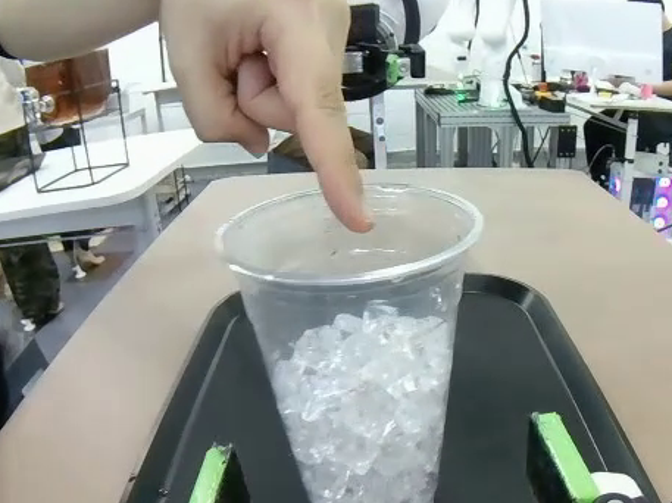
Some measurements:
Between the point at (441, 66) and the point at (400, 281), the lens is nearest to the point at (400, 281).
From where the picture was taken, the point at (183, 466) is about 10.9 in away.
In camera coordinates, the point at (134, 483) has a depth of 9.7 in.
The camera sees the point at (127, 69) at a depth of 149.7 in.
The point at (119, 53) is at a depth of 147.6 in.
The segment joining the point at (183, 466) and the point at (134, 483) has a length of 1.4 in.
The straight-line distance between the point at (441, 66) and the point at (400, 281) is 120.5 in.
